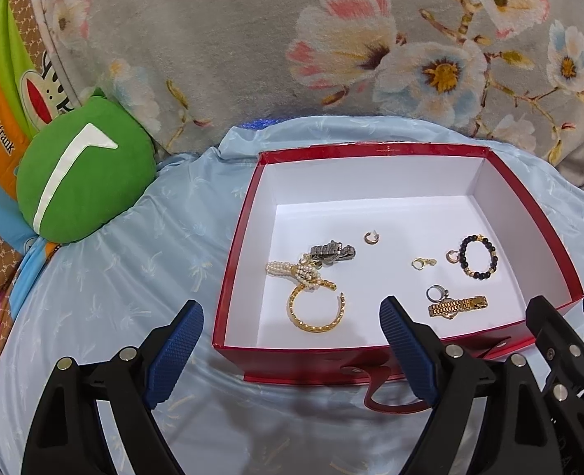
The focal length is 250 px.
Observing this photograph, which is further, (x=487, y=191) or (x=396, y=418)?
(x=487, y=191)

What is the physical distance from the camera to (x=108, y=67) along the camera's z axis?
1.030 ft

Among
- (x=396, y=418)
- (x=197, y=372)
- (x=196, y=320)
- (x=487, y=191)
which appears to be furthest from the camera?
(x=487, y=191)

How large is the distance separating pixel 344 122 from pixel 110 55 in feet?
1.532

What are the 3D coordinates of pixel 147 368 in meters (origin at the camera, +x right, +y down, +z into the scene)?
(-0.045, 0.041, 0.062)

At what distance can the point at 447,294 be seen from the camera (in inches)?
9.00

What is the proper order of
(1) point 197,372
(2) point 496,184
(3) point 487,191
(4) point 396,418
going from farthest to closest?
(3) point 487,191 > (2) point 496,184 > (1) point 197,372 > (4) point 396,418

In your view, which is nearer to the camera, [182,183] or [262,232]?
[262,232]

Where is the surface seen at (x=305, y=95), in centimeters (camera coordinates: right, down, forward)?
(2.4, -24.4, 39.0)

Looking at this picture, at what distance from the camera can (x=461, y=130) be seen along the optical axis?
38.5cm

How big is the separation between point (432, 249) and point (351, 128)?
0.236m

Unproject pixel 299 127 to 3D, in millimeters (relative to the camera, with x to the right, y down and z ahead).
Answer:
(13, -189, 408)

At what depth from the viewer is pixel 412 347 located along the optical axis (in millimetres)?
77

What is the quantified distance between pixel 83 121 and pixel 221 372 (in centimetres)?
54.5

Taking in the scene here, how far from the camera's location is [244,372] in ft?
0.650

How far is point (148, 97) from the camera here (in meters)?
0.382

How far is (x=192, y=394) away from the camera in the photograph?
0.647 feet

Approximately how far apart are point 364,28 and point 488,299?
0.393m

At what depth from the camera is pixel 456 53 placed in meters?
0.256

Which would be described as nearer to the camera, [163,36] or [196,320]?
[196,320]

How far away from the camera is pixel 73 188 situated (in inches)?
13.84

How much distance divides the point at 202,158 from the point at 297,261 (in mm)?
282

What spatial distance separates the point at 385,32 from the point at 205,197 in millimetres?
384
